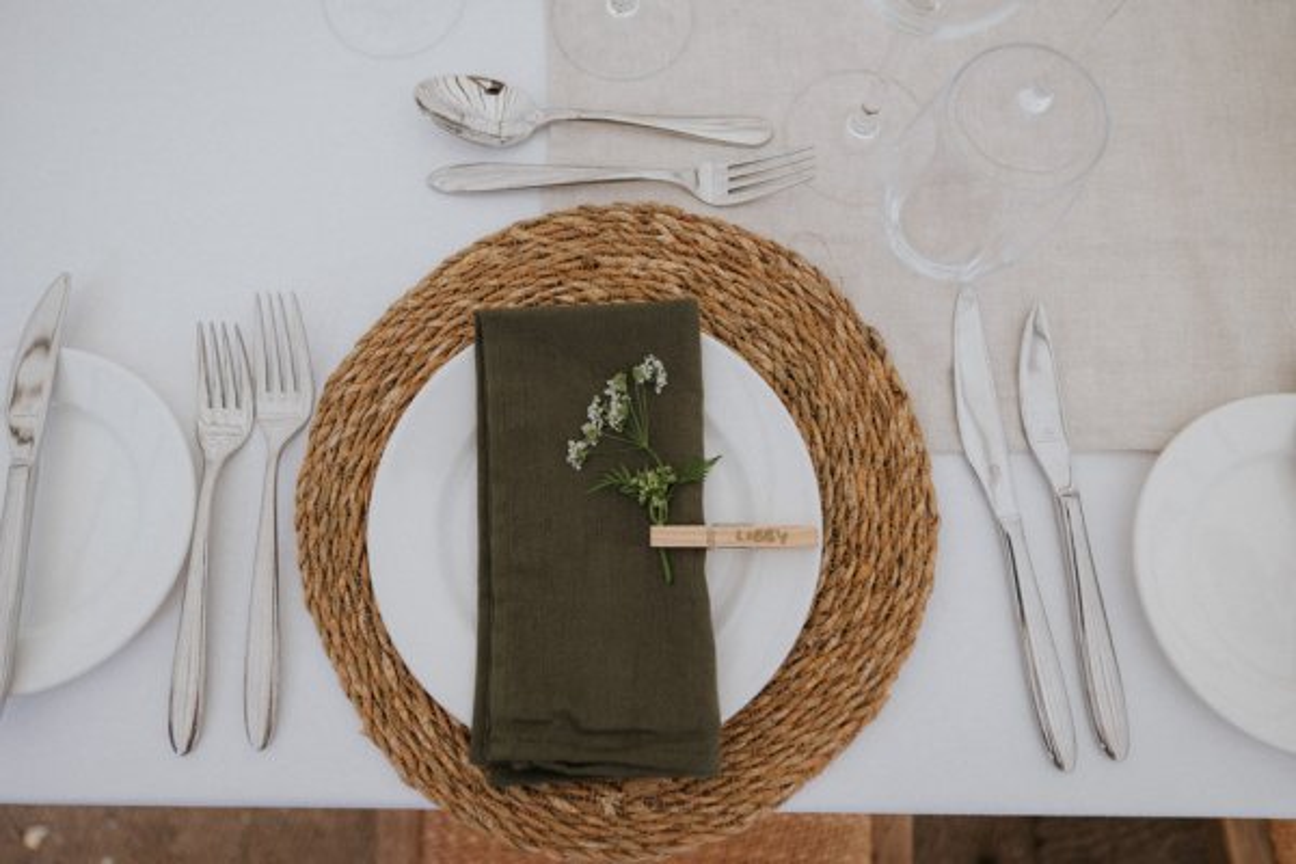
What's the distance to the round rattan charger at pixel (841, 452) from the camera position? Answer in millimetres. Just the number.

502

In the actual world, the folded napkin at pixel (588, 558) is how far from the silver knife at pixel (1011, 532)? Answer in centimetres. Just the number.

20.8

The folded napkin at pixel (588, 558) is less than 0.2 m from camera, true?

no

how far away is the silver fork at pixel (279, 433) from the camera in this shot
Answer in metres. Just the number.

0.516

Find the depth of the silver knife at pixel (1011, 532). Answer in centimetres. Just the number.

50.8

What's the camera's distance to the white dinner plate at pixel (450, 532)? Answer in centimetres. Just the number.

49.3

